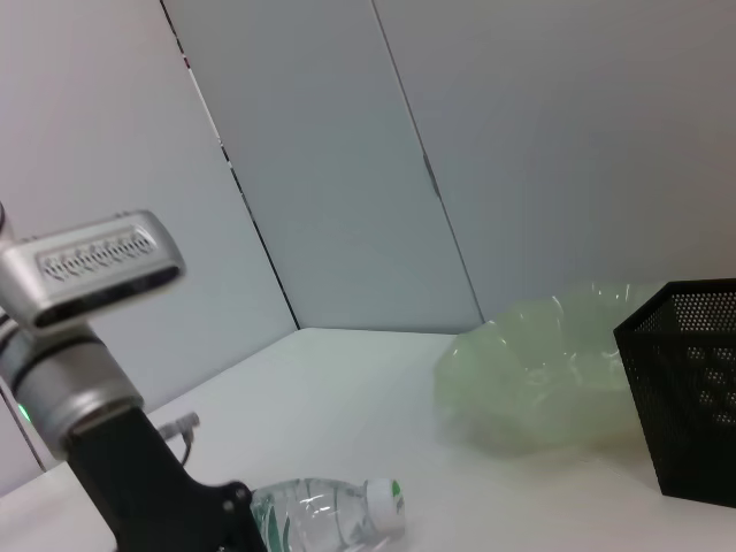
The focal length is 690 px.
Let me know the depth of point (x=511, y=294). Use centimetres. Format: JSON
=> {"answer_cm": 73.7}
Find the depth of point (x=530, y=493). Use centimetres. Format: JSON
=> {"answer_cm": 47.1}
Distance, point (x=429, y=530) to point (x=146, y=125) in centimetres? Format: JSON
=> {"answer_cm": 71.5}
Looking at this photo, would you say point (x=584, y=89) is nearer to the camera than point (x=33, y=459)? Format: JSON
=> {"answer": true}
Now determine: point (x=146, y=125) or point (x=429, y=530), which is farther from the camera? Format: JSON
=> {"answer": "point (x=146, y=125)"}
